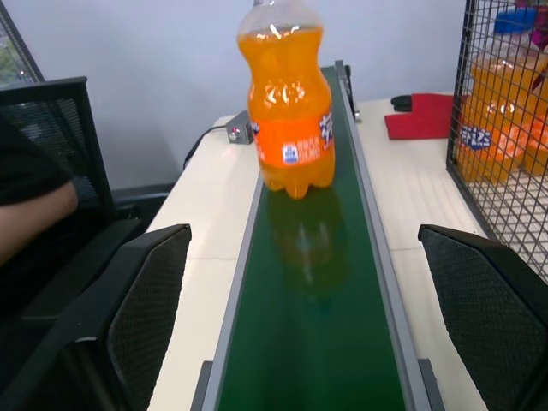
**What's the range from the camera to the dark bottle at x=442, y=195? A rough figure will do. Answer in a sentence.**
I can't answer that: there isn't a dark bottle in the photo.

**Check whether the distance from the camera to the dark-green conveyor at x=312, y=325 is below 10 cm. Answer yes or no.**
No.

